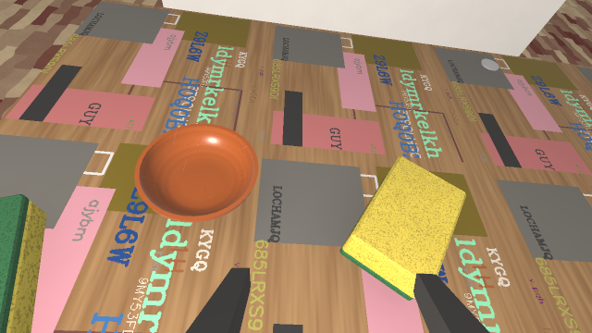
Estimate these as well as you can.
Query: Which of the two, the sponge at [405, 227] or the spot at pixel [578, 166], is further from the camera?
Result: The spot at pixel [578, 166].
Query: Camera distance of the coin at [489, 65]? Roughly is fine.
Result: 40 centimeters.
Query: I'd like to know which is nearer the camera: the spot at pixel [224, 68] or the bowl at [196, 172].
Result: The bowl at [196, 172].
